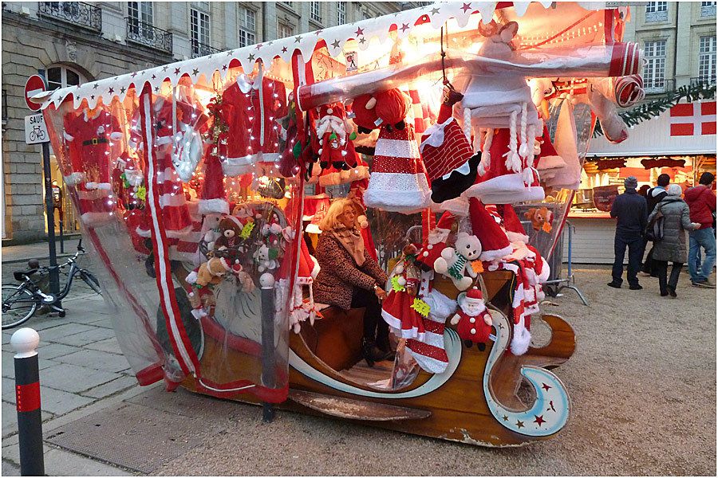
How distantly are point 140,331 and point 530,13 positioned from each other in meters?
3.55

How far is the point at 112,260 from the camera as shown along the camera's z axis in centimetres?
405

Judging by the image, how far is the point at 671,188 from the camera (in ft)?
27.6

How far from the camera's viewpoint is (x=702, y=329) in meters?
6.14

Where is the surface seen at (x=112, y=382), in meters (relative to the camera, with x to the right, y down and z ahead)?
(-2.19, 1.27, 4.57)

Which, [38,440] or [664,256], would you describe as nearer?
[38,440]

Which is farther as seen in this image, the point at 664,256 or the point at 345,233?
the point at 664,256

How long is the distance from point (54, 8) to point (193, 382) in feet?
55.0

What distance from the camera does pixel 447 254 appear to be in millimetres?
3133

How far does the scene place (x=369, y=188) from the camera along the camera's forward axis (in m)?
3.10

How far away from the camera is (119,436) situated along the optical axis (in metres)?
3.50

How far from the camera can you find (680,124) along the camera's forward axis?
9.47 meters

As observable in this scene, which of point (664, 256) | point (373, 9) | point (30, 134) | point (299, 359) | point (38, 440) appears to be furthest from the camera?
point (373, 9)

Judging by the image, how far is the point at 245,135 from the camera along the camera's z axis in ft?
11.3

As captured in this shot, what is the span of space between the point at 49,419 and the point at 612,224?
10248 mm

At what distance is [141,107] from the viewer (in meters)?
3.77

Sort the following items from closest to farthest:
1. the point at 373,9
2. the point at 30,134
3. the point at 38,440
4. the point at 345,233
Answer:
the point at 38,440 → the point at 345,233 → the point at 30,134 → the point at 373,9

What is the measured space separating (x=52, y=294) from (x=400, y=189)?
5986 millimetres

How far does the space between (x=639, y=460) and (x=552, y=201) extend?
264cm

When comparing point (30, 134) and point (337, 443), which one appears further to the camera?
point (30, 134)

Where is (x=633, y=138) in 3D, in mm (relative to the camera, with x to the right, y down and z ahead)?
(5270, -1935, 9867)

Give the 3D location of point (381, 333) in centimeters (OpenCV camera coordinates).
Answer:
(21, 87, 473)

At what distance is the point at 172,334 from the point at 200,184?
1122 millimetres
